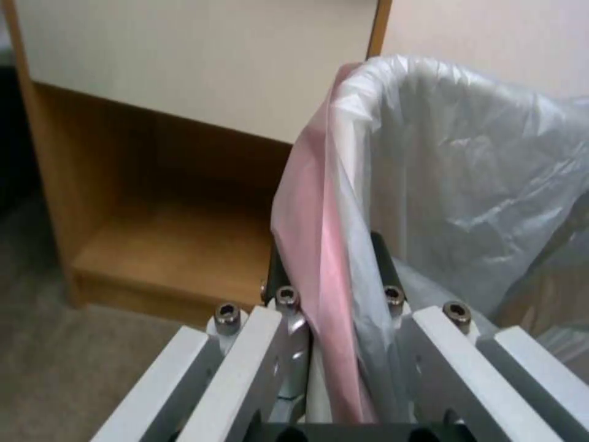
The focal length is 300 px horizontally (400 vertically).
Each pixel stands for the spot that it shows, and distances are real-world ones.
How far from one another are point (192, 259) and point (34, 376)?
23.3 centimetres

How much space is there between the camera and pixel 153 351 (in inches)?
17.96

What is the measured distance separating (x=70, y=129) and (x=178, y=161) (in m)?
0.27

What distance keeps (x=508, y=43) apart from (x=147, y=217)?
74.9cm

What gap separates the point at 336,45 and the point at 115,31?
22.9 cm

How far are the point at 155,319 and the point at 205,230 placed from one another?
14.2 cm

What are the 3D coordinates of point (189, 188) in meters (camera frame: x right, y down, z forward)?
(-0.224, -0.052, 0.639)

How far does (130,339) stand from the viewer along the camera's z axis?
1.510 ft

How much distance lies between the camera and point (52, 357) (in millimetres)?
420

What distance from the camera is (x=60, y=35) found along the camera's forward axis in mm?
311

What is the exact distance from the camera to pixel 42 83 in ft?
1.12

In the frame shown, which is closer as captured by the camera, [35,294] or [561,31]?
[35,294]

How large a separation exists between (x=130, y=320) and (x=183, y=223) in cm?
15.0

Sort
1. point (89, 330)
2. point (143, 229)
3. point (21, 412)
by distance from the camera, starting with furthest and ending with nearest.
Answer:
point (143, 229)
point (89, 330)
point (21, 412)

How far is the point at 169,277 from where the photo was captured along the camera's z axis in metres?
0.47

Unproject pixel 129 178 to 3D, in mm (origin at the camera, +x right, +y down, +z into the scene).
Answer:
(-316, -61, 573)

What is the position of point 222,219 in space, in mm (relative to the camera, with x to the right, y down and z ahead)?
(-142, -3, 591)

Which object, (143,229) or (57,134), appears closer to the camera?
(57,134)

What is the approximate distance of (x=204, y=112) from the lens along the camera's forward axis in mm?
342

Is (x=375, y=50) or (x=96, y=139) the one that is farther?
(x=96, y=139)

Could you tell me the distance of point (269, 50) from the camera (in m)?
0.31

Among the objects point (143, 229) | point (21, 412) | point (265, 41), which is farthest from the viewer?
point (143, 229)

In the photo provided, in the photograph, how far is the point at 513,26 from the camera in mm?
583
